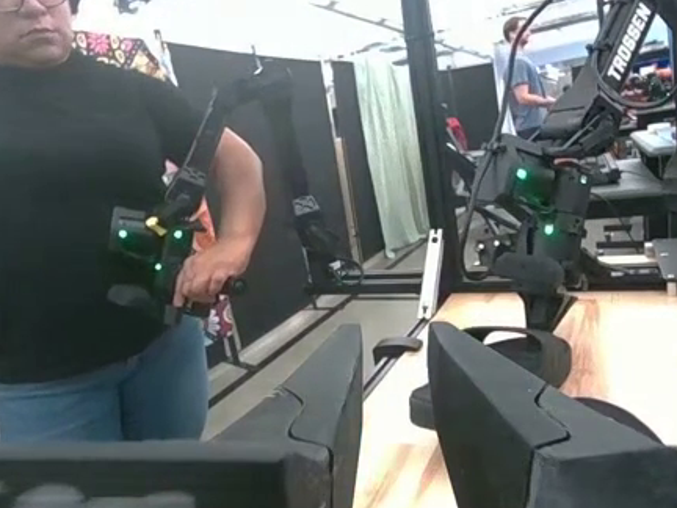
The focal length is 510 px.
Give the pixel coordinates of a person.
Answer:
(57,203)

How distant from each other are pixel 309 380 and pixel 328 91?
3870 millimetres

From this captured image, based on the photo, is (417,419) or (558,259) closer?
(417,419)

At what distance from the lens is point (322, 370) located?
0.259 feet

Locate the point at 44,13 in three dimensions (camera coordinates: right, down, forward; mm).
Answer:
(-399, -327, 690)

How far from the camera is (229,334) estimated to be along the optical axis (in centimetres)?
301.8

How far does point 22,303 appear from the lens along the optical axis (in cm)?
70.9

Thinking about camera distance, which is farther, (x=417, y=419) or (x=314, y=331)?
(x=314, y=331)

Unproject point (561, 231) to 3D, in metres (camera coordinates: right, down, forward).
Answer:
(0.234, -0.024, 0.524)

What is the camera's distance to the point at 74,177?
0.708 meters

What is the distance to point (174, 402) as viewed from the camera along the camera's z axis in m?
0.889

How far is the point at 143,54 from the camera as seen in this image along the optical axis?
2.502m

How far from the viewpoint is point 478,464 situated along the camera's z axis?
2.99 inches

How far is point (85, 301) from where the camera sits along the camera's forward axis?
0.746 metres

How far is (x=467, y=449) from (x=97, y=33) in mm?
2694

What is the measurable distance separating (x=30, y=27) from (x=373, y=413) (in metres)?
0.674

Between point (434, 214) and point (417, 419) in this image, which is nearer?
point (417, 419)

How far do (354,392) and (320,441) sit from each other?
19 millimetres
